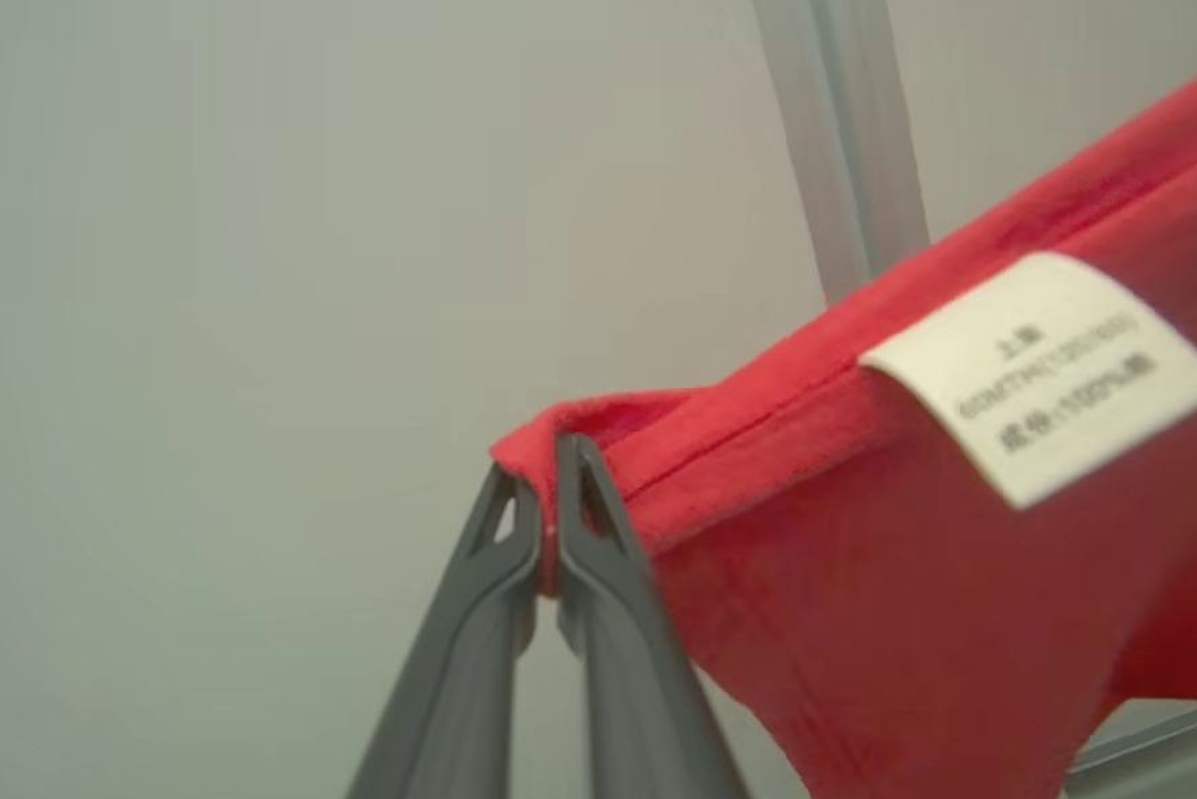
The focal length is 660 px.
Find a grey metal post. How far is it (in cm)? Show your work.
Position in the image: (838, 132)
Endpoints: (785, 129), (904, 99)
Size in pixels = sqrt((904 - 785)**2 + (129 - 99)**2) = 123 px
True size ~ 6.8 cm
Distance = focal length * true size / size in pixels = 660 * 6.8 / 123 = 36.5 cm
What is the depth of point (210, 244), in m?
0.37
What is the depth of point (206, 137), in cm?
35.6
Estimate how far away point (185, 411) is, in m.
0.39
